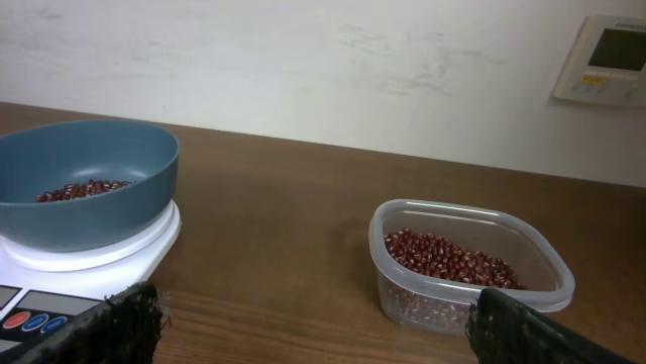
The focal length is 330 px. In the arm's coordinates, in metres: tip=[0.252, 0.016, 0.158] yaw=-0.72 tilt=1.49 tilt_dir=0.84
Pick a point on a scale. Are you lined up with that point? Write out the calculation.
Scale: pixel (55, 283)
Going straight down, the gripper lands: below the image
Gap right in the image ≈ -0.207 m
Gap up in the image ≈ 0.124 m
Image right, in the arm's axes = (cos(yaw), sin(yaw)) = (cos(-0.72), sin(-0.72)) = (0.752, -0.659)
Image up, in the arm's axes = (-sin(yaw), cos(yaw)) = (0.659, 0.752)
Move = gap right × image right + gap up × image up = -0.207 × (0.752, -0.659) + 0.124 × (0.659, 0.752) = (-0.074, 0.230) m
Goal = tip + move = (0.252, 0.016) + (-0.074, 0.230) = (0.178, 0.246) m
Distance to move = √((-0.074)² + 0.230²) = 0.242 m
Lined up (within 0.02 m)? 0.242 ≥ 0.02, so no
